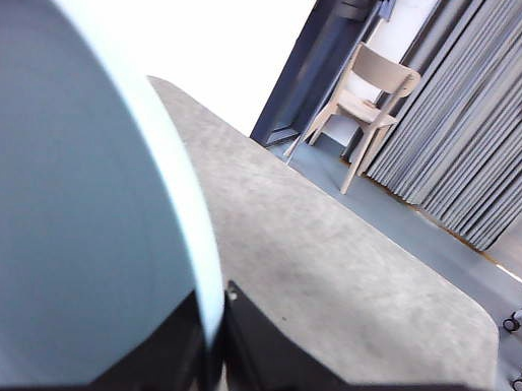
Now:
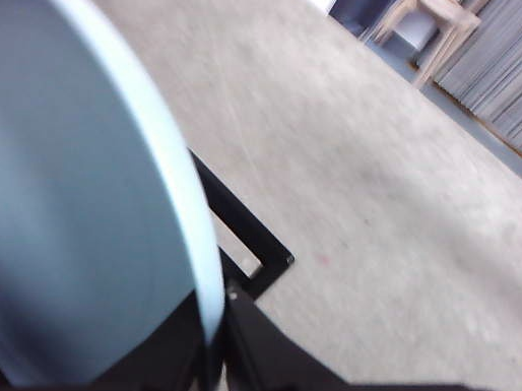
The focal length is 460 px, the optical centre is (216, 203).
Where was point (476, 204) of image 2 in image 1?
[385, 293]
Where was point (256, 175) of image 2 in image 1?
hidden
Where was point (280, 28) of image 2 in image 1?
[204, 153]
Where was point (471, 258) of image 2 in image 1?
[381, 343]
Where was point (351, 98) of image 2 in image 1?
[269, 207]
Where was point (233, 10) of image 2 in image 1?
hidden
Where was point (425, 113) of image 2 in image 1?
[336, 214]
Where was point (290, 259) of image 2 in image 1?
hidden
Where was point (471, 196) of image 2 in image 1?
[380, 286]
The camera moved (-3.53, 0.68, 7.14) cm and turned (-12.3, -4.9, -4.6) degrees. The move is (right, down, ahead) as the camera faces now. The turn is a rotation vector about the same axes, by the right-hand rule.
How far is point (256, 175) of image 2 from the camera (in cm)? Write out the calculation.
Same point in image 1: hidden, so can't triangulate
Depth ≈ 45.3 cm
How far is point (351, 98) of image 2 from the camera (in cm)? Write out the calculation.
Same point in image 1: (269, 207)
Lens distortion: small
Corrected for the turn = (269, 207) rotated by (12.3, 4.9, 4.6) degrees = (315, 112)
Parallax in x = 315 − 351 = -36 px
Pixels from centre = 315 − 216 = 99 px
Depth = (focal length × move right − pixels from centre × move ahead) ÷ parallax = (460 × (-3.53) − 99 × 7.14) ÷ (-36) = (-1623.8 − 706.86) ÷ (-36) = -2330.66 ÷ (-36) = 64.7 cm
